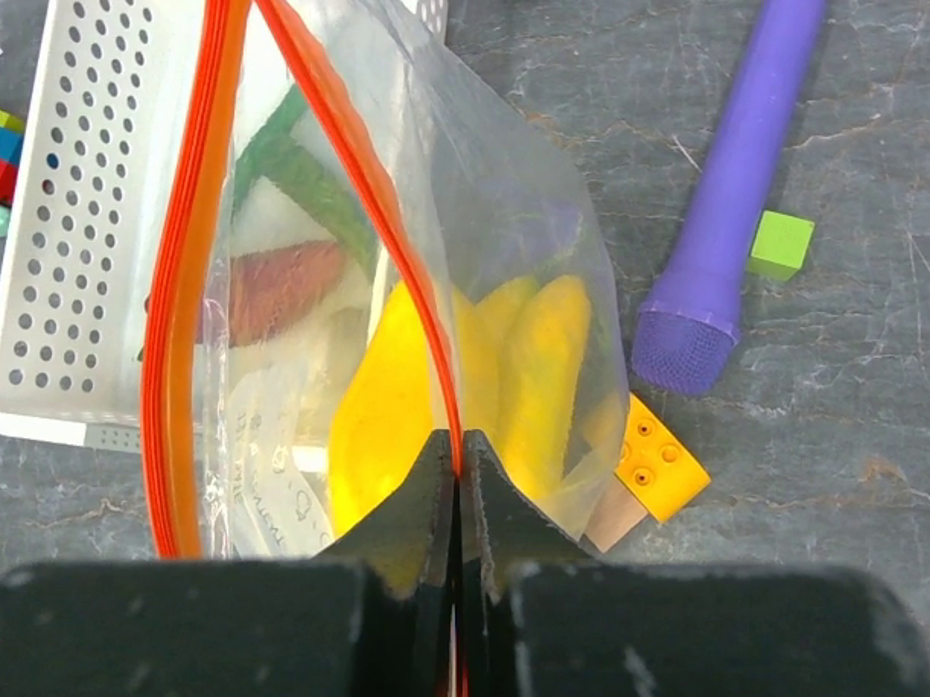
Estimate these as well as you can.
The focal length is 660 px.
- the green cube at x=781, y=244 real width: 24mm
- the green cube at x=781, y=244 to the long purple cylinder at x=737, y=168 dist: 43mm
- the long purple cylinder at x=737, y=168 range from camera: 318mm
